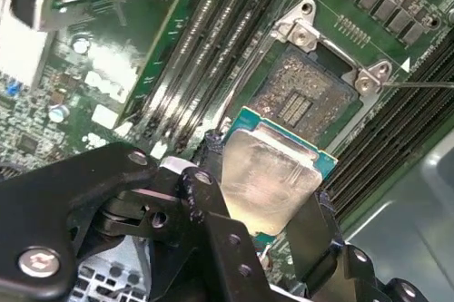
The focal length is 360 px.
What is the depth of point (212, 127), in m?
0.22
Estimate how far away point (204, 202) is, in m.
0.10
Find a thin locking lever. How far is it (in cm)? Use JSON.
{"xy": [448, 84], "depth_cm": 20.0}
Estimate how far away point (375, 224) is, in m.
0.25
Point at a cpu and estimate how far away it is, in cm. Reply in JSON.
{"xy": [267, 180], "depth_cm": 14.6}
